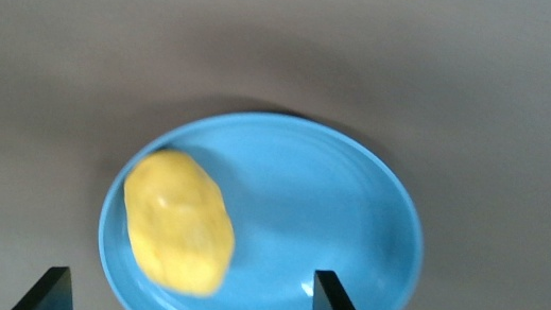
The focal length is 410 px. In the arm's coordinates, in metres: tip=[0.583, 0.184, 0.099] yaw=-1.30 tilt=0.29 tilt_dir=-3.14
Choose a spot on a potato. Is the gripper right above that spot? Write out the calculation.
Potato: at (179, 222)
Going straight down, the gripper lands at: (211, 190)
Error right in the picture ≈ -0.016 m
Error up in the picture ≈ -0.011 m
Picture right, in the arm's axes = (cos(yaw), sin(yaw)) = (cos(-1.30), sin(-1.30)) = (0.267, -0.964)
Picture up, in the arm's axes = (-sin(yaw), cos(yaw)) = (0.964, 0.267)
Move = error right × picture right + error up × picture up = -0.016 × (0.267, -0.964) + (-0.011) × (0.964, 0.267) = (-0.015, 0.012) m
New position = tip + move = (0.583, 0.184) + (-0.015, 0.012) = (0.568, 0.196) m
Length of the move = √((-0.015)² + 0.012²) = 0.019 m
Lined up (within 0.02 m)? 0.019 < 0.02, so yes
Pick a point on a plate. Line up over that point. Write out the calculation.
Plate: at (327, 211)
Going straight down, the gripper lands at: (211, 190)
Error right in the picture ≈ 0.070 m
Error up in the picture ≈ -0.031 m
Picture right, in the arm's axes = (cos(yaw), sin(yaw)) = (cos(-1.30), sin(-1.30)) = (0.267, -0.964)
Picture up, in the arm's axes = (-sin(yaw), cos(yaw)) = (0.964, 0.267)
Move = error right × picture right + error up × picture up = 0.070 × (0.267, -0.964) + (-0.031) × (0.964, 0.267) = (-0.011, -0.076) m
New position = tip + move = (0.583, 0.184) + (-0.011, -0.076) = (0.572, 0.108) m
Length of the move = √((-0.011)² + (-0.076)²) = 0.077 m
Already lined up (within 0.02 m)? 0.077 ≥ 0.02, so no
